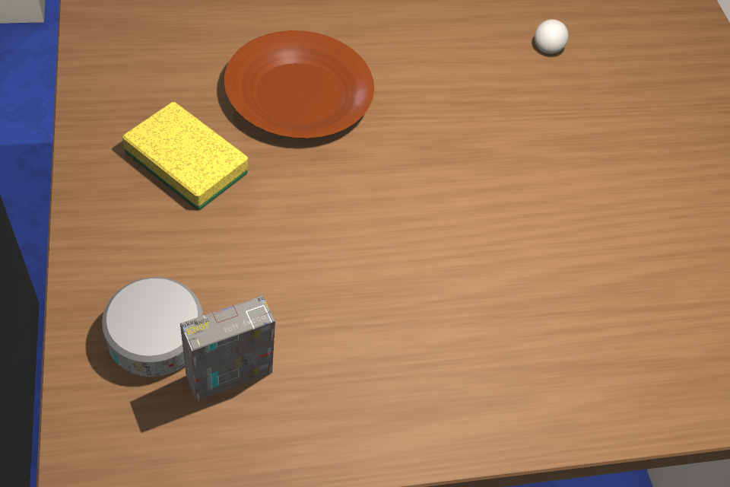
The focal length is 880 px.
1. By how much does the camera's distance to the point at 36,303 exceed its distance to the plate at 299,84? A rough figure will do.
22in
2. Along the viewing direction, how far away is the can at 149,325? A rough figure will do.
30in
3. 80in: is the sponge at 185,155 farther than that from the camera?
No
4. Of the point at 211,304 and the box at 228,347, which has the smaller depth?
The box at 228,347
